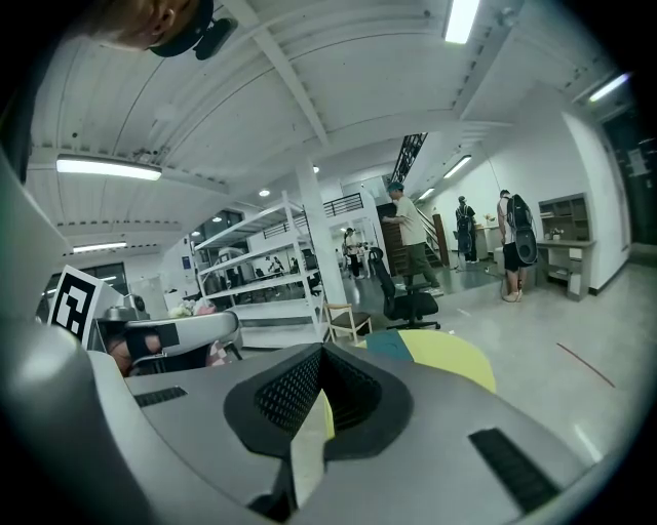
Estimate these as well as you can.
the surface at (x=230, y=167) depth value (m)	1.84
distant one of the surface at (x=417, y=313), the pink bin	Not in this picture
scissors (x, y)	Can't see any scissors
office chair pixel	(x=406, y=298)
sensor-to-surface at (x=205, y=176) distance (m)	1.79
